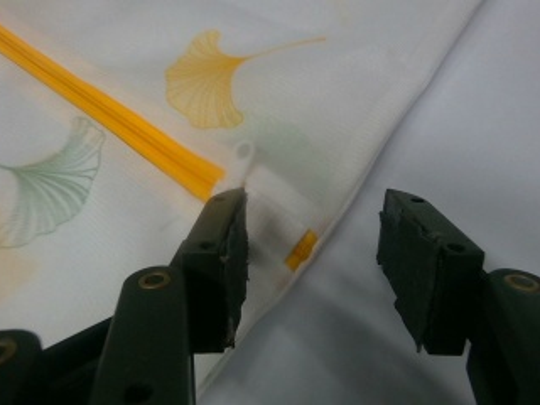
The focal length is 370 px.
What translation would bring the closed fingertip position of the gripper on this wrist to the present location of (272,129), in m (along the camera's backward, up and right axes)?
(-0.011, 0.031, -0.010)

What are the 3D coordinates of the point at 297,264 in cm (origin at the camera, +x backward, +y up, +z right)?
(-9.9, -1.7, 0.8)

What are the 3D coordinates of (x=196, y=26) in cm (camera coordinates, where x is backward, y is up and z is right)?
(-16.4, 7.9, -3.3)

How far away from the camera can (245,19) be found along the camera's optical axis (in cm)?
16.5

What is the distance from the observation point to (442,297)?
2.69 inches

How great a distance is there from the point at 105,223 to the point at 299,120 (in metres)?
0.073

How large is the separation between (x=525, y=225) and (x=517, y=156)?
0.97 inches

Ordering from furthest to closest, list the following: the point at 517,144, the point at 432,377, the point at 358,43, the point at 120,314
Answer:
the point at 358,43 > the point at 517,144 > the point at 432,377 > the point at 120,314

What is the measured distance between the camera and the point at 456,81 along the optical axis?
136 mm

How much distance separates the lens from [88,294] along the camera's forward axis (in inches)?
4.30

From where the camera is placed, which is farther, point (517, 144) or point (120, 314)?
point (517, 144)

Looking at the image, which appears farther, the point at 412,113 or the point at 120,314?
the point at 412,113

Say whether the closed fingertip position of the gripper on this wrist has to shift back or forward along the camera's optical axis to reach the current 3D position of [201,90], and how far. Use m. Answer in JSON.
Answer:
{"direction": "forward", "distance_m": 0.029}

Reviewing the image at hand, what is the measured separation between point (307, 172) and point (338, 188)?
1.1 cm

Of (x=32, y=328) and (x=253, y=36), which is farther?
(x=253, y=36)

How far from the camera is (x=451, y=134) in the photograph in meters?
0.127

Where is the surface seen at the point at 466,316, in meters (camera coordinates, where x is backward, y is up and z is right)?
(-0.069, -0.022, 0.038)

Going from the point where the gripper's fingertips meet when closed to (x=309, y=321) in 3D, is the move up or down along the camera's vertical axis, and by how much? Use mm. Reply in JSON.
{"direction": "down", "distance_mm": 30}

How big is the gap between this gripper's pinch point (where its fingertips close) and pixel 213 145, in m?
0.042

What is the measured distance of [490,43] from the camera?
140 mm

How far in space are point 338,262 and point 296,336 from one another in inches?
1.08

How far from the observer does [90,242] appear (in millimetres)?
119

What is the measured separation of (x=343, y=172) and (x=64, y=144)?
0.109m

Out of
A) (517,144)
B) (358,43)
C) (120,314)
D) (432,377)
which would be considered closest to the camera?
(120,314)

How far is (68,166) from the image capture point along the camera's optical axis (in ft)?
0.451

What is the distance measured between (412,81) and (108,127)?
0.376 ft

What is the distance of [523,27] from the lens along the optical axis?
0.140 metres
